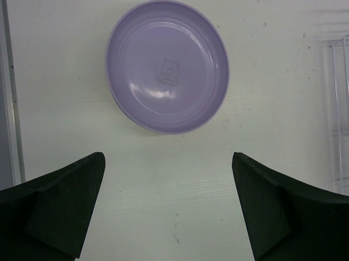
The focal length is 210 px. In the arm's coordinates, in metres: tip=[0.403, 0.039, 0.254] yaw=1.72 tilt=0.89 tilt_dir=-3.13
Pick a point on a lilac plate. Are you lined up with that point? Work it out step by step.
Lilac plate: at (168, 66)
Going straight down, the gripper lands at: (152, 141)
Error right in the picture: about 0.024 m
Error up in the picture: about 0.123 m
Picture right, in the arm's axes = (cos(yaw), sin(yaw)) = (cos(1.72), sin(1.72)) = (-0.149, 0.989)
Picture up, in the arm's axes = (-sin(yaw), cos(yaw)) = (-0.989, -0.149)
Move = error right * picture right + error up * picture up = 0.024 * (-0.149, 0.989) + 0.123 * (-0.989, -0.149) = (-0.125, 0.005) m
Target = tip + move = (0.403, 0.039) + (-0.125, 0.005) = (0.278, 0.044) m
Distance to move = sqrt((-0.125)^2 + 0.005^2) = 0.125 m
Lined up (within 0.02 m)? 0.125 >= 0.02, so no
